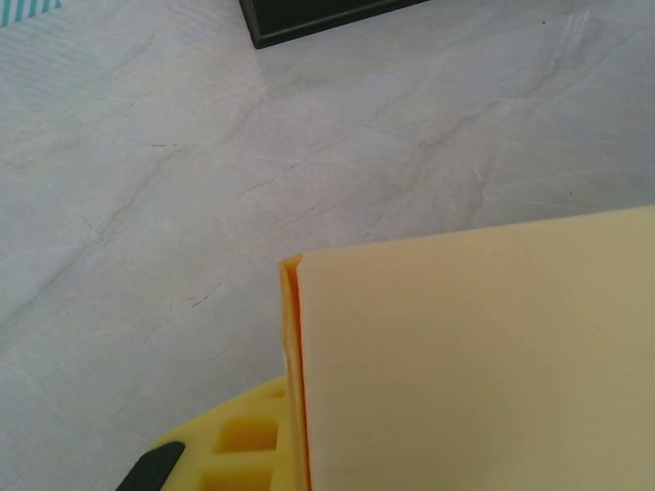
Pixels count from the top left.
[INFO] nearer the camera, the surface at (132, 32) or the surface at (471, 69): The surface at (471, 69)
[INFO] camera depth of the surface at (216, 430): 65 millimeters
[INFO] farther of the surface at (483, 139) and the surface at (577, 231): The surface at (483, 139)
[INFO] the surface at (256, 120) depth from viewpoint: 240 millimeters
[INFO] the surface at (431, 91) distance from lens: 231 millimeters
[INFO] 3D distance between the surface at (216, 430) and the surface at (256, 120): 205 millimeters
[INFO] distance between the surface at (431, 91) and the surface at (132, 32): 254 millimeters
